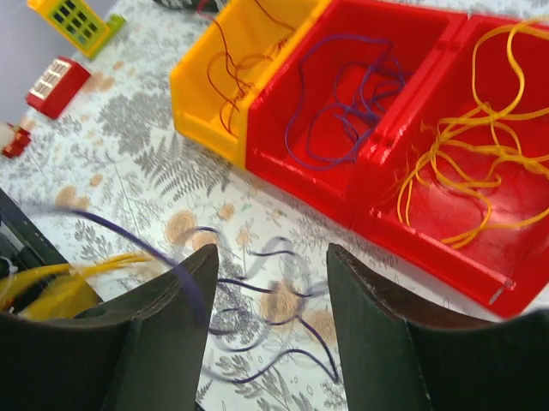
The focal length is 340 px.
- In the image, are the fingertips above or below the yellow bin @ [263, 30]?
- below
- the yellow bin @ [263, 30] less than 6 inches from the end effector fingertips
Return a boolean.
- false
